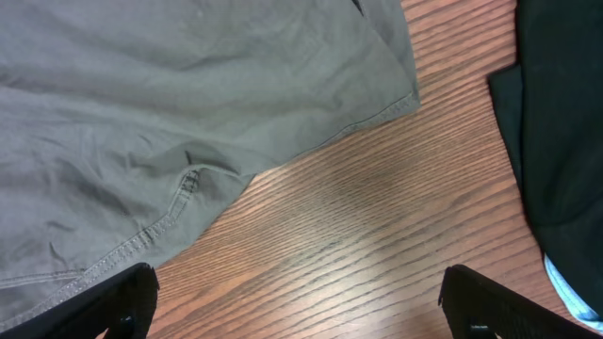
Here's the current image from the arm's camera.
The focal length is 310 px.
The black garment near (x=547, y=89) lies to the gripper's right.
